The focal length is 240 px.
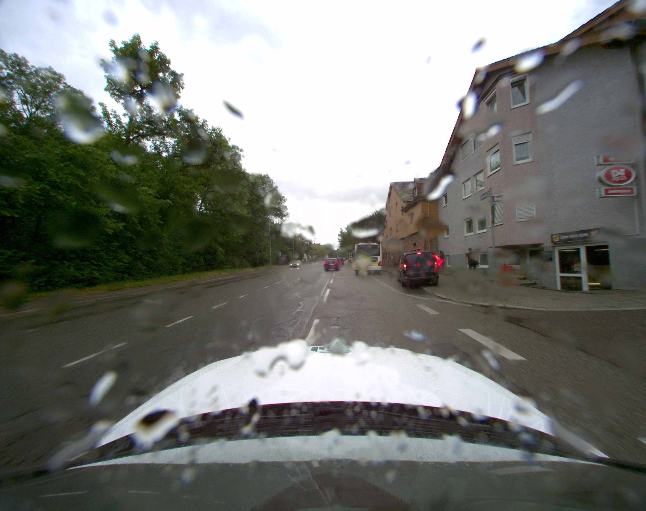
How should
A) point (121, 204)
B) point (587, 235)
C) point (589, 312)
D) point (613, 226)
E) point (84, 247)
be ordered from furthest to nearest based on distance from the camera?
point (121, 204)
point (84, 247)
point (587, 235)
point (613, 226)
point (589, 312)

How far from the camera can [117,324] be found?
580 cm

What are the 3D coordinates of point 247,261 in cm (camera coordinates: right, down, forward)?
(-1317, 114, 3972)

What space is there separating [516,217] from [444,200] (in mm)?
10319

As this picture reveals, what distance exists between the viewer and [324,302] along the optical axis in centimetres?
821

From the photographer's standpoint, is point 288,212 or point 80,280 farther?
point 288,212

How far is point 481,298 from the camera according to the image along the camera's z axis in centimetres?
815

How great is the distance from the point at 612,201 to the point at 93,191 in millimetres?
22502

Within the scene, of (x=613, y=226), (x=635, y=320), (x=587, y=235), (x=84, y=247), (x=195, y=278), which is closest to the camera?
(x=635, y=320)

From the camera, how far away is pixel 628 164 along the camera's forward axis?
310 inches

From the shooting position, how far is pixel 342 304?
793cm

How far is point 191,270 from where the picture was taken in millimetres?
25906

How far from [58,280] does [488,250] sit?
78.3 feet

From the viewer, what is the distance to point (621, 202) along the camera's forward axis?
8.11 m

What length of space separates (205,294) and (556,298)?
1299 cm

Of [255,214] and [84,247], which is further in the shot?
[255,214]

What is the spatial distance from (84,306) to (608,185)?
1891 cm

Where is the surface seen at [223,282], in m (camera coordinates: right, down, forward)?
(-7.35, 1.99, 17.05)

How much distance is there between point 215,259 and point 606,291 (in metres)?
29.9

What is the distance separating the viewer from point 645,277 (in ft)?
24.7

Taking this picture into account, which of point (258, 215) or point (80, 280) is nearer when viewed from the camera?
point (80, 280)

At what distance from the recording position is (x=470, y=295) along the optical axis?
353 inches

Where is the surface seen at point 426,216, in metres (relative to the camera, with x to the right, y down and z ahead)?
(9.19, -3.45, 22.53)
